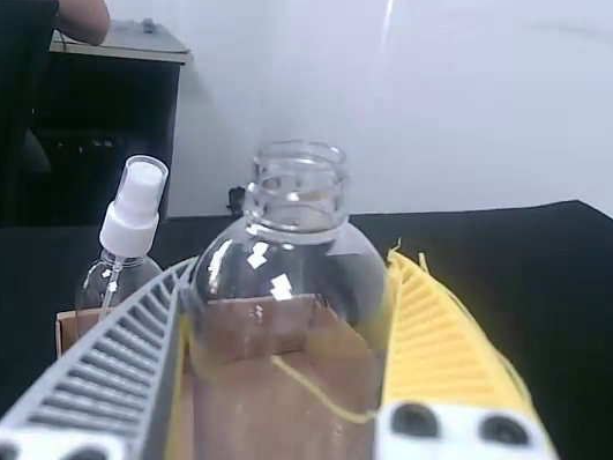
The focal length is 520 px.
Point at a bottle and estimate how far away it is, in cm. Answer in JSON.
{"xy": [289, 298], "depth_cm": 10.3}
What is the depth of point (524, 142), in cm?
79.6
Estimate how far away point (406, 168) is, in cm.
105.0
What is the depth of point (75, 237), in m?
0.453
